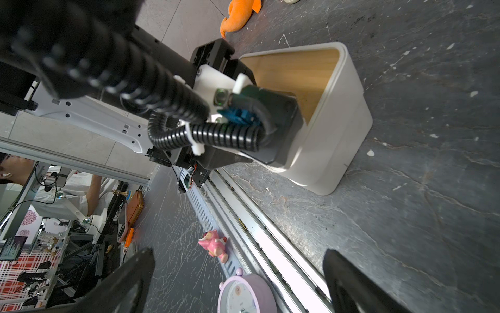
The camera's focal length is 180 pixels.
- How far is the tan wood lid displaced sideways from the gripper fingers?
- It comes to 0.055m right.
- Is the pink figurine on the gripper's right or left side?
- It's left for the pink figurine.
- Approach-axis distance from fingertips to the tan wood lid, please.
- Roughly 0.142m.
- Estimate how much forward motion is left before the fingertips draw level with the pink figurine.
- 0.152m along the approach axis.
- Where do I need to move, side to side and up and down, to be pointing at the lilac clock?
- 0.002m right and 0.186m down to line up with the lilac clock.
- How much distance separates the camera from the lilac clock?
- About 0.247m from the camera.
- The tan wood lid - up or down from the gripper axis in the wrist image?
- Should be up.
